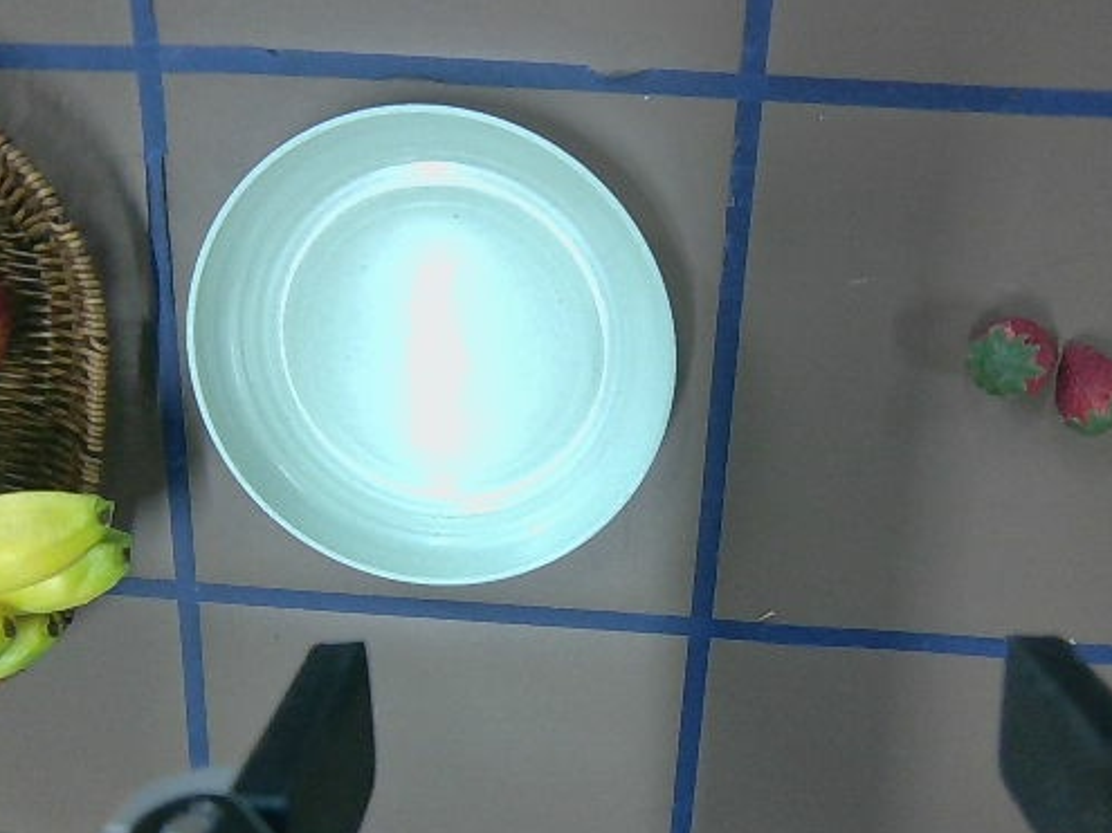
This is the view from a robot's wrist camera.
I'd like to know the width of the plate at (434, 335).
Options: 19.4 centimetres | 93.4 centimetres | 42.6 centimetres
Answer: 19.4 centimetres
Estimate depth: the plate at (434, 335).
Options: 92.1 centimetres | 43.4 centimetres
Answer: 43.4 centimetres
